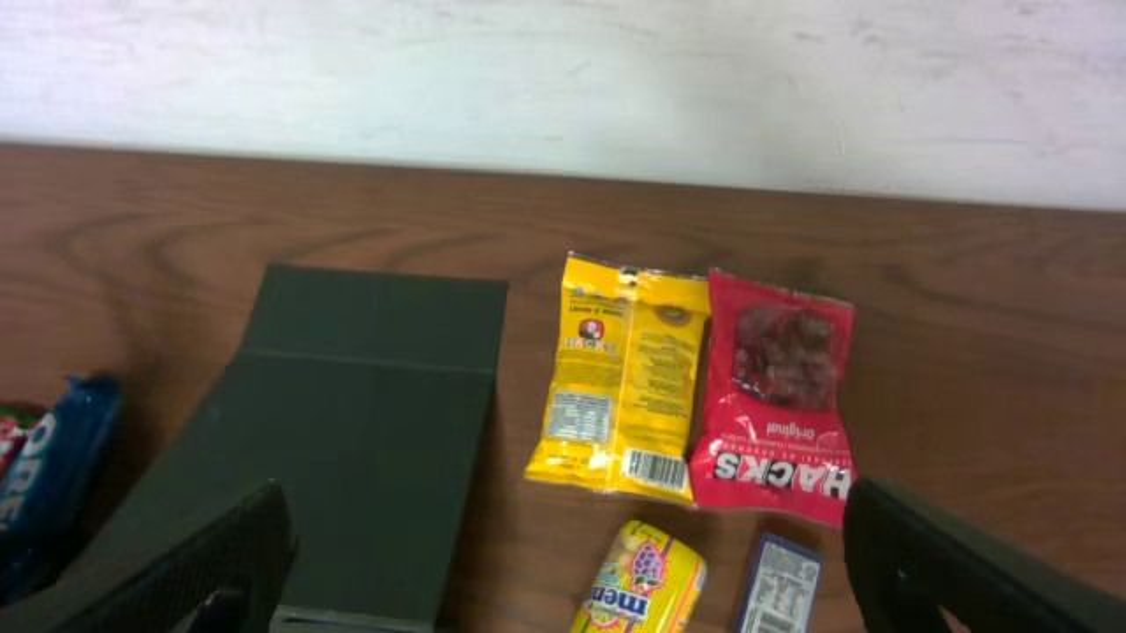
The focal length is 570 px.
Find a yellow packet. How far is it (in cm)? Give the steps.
Location: (636, 308)
Opposite edges: (608, 492), (650, 269)
Size in the image = √((650 - 608)² + (492 - 269)²) = 227 px
Actual size ≈ 17.0 cm
Distance = focal length × actual size / size in the image = 570 × 17.0 / 227 = 42.7 cm
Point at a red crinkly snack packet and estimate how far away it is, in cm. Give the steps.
Location: (771, 459)
Opposite edges: (769, 509), (791, 292)
Size in the image = √((791 - 769)² + (509 - 292)²) = 218 px
Actual size ≈ 15.4 cm
Distance = focal length × actual size / size in the image = 570 × 15.4 / 218 = 40.3 cm
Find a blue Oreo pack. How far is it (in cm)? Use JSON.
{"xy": [44, 489], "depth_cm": 36.6}
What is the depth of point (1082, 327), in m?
0.43
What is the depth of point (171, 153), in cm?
52.6
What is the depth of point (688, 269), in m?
0.46
